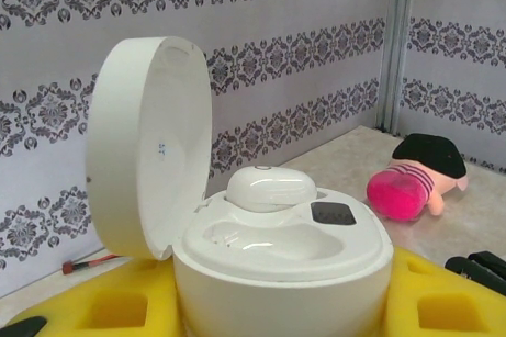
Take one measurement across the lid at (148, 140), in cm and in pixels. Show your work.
True size ~ 3.6 cm
Endpoints: (141, 256), (156, 37)
Size in pixels = sqrt((156 - 141)**2 + (256 - 37)**2) = 220 px
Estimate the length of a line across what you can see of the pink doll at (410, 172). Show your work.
True size ~ 11.2 cm
Endpoints: (392, 154), (443, 205)
Size in pixels = sqrt((443 - 392)**2 + (205 - 154)**2) = 72 px
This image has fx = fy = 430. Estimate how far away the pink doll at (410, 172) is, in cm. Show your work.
Distance = focal length * true size / size in pixels = 430 * 11.2 / 72 = 66.9 cm
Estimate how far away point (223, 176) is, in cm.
70.0
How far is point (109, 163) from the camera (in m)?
0.060
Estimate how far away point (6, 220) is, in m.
0.482
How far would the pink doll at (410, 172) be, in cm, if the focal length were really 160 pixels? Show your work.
Distance = focal length * true size / size in pixels = 160 * 11.2 / 72 = 24.9 cm
